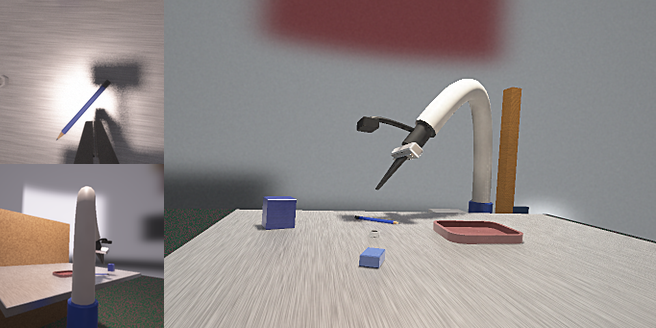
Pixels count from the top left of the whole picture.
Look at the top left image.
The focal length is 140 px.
How far does the TCP still need to travel forward to reach the level of the pencil?
a: 5.9 cm
b: 1.5 cm
c: 3.0 cm
d: 0.8 cm
=> a
How far across, left or right, is the pencil from the jaws? Answer in centimetres.
=> left: 0.8 cm
